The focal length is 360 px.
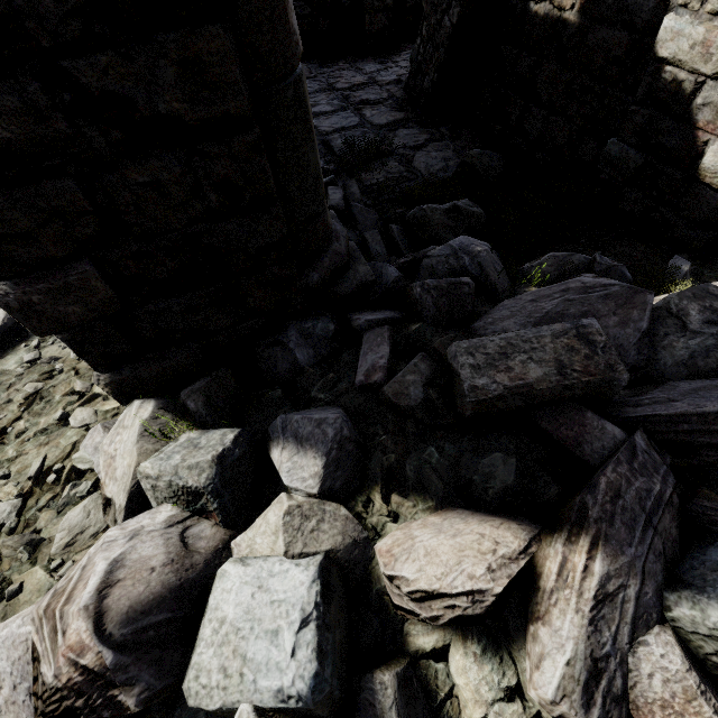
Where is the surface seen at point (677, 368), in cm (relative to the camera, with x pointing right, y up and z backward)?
(156, -5, -176)

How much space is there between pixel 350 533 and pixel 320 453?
33cm

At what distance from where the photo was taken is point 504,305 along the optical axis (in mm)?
2076

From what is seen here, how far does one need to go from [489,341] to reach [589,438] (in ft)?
1.77

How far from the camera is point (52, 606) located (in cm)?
114

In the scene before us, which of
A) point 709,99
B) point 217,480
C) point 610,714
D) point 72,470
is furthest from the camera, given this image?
point 709,99

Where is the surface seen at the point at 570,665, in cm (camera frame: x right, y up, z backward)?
(60, -87, -102)

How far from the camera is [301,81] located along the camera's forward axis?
68.6 inches

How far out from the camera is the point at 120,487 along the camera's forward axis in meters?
1.79

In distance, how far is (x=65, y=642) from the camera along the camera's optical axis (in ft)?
3.37

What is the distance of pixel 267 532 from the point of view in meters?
1.32

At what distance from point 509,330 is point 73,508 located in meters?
2.54

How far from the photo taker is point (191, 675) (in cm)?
104

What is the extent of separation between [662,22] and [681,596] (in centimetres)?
485

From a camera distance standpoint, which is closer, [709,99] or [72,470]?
[72,470]

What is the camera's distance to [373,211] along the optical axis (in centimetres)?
450

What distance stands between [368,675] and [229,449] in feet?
3.19

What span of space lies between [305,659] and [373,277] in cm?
210

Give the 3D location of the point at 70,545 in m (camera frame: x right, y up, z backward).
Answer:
(-1.49, -0.96, -1.85)

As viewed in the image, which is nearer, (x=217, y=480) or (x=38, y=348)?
(x=217, y=480)

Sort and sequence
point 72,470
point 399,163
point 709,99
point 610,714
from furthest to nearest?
point 399,163, point 709,99, point 72,470, point 610,714

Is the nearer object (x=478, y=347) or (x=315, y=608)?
(x=315, y=608)

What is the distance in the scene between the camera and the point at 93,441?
7.35 ft
